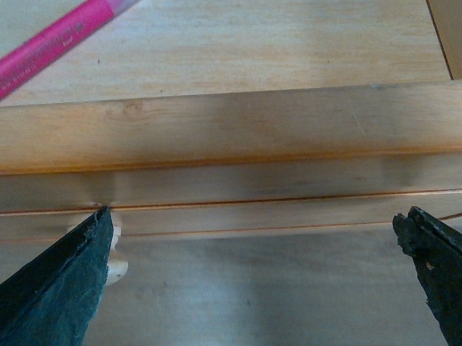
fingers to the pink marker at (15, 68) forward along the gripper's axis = 11 centimetres
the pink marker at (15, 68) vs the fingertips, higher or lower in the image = higher
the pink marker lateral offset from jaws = 12 centimetres left
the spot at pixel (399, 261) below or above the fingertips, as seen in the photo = below
